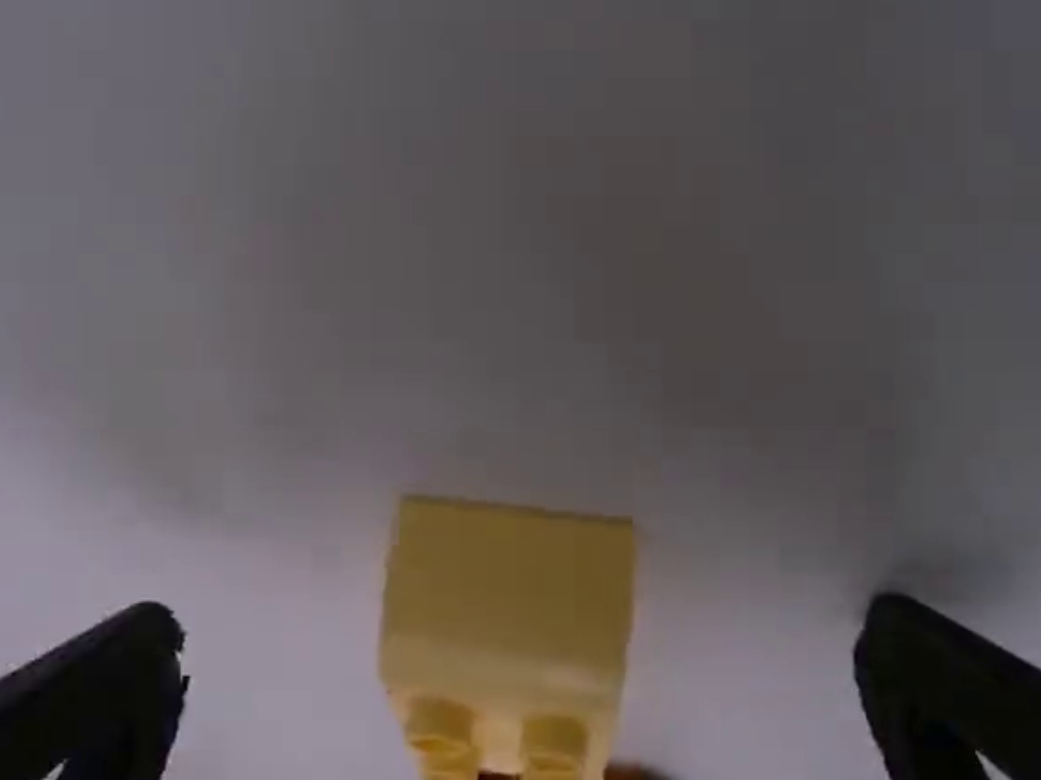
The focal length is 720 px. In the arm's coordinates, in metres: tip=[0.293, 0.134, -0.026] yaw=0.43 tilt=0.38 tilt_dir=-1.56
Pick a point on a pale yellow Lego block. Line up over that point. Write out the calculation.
Pale yellow Lego block: pixel (507, 598)
Going straight down, the gripper lands at: (523, 640)
Error right in the image ~ -0.002 m
Error up in the image ~ 0.007 m
Image right, in the arm's axes = (cos(yaw), sin(yaw)) = (cos(0.43), sin(0.43)) = (0.909, 0.417)
Image up, in the arm's axes = (-sin(yaw), cos(yaw)) = (-0.417, 0.909)
Move = error right * image right + error up * image up = -0.002 * (0.909, 0.417) + 0.007 * (-0.417, 0.909) = (-0.005, 0.006) m
New position = tip + move = (0.293, 0.134) + (-0.005, 0.006) = (0.288, 0.140) m
Distance to move = sqrt((-0.005)**2 + 0.006**2) = 0.008 m
Lined up already (within 0.02 m)? 0.008 < 0.02, so yes
